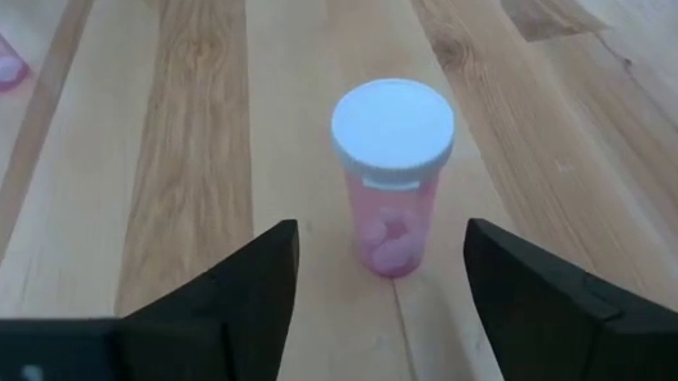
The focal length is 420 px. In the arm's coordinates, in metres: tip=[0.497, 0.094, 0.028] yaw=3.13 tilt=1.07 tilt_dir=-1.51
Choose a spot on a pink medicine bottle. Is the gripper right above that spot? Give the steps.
Pink medicine bottle: at (391, 177)
Spot straight below the gripper: (384, 236)
Offset right in the image ≈ 0.002 m
Offset up in the image ≈ -0.003 m
Image right, in the arm's axes = (cos(yaw), sin(yaw)) = (cos(3.13), sin(3.13)) = (-1.000, 0.012)
Image up, in the arm's axes = (-sin(yaw), cos(yaw)) = (-0.012, -1.000)
Move = offset right · image right + offset up · image up = 0.002 · (-1.000, 0.012) + (-0.003) · (-0.012, -1.000) = (-0.002, 0.003) m
New position = tip + move = (0.497, 0.094) + (-0.002, 0.003) = (0.495, 0.097) m
Length of the move = √((-0.002)² + 0.003²) = 0.004 m
Lined up (within 0.02 m)? 0.004 < 0.02, so yes
